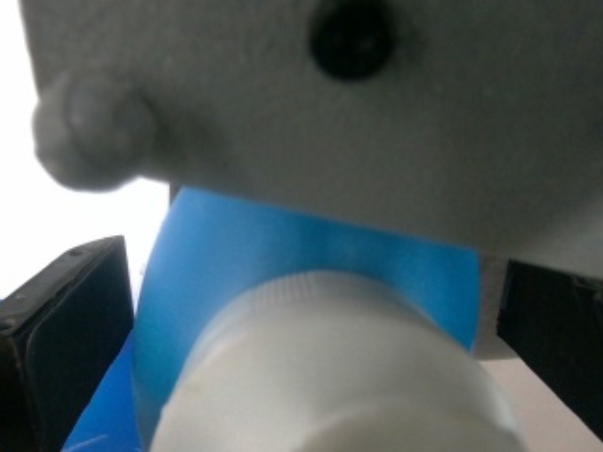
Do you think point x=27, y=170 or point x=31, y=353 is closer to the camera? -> Point x=31, y=353.
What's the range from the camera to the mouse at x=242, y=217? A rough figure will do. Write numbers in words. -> No mouse in view.
